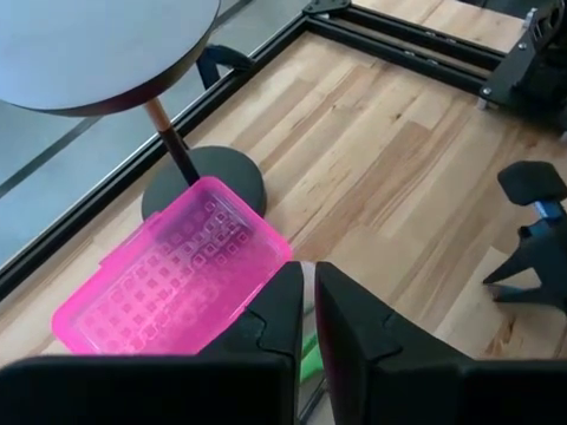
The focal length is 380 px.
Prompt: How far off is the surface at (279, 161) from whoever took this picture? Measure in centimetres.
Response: 51.0 centimetres

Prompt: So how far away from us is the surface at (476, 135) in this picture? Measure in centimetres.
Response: 49.5 centimetres

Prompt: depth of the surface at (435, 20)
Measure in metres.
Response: 0.618 metres

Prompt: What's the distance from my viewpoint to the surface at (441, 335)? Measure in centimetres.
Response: 37.2 centimetres

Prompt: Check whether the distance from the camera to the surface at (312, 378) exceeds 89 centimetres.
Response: no

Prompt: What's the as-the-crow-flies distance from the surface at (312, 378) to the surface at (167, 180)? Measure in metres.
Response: 0.289 metres

